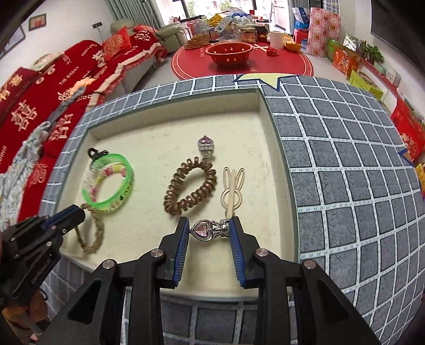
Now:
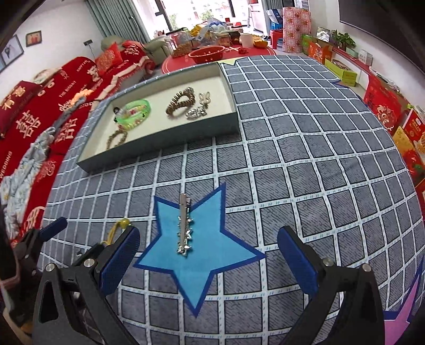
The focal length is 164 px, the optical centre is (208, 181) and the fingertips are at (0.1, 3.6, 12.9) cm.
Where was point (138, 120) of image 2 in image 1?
[115, 203]
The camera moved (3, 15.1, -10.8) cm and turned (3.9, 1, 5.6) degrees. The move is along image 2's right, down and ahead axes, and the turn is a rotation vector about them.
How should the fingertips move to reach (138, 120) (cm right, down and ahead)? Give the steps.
Same point in image 1: (115, 203)
Lens distortion: too large to triangulate
Estimated depth ≈ 27.2 cm
Right of the camera ≈ -13.1 cm
Down from the camera ≈ -11.5 cm
From the fingertips = (right, down, depth) − fingertips = (-13.1, -11.5, 27.2) − (0.1, 3.6, 12.9) = (-13.2, -15.1, 14.3) cm
If I closed now, would that point be between the fingertips? no
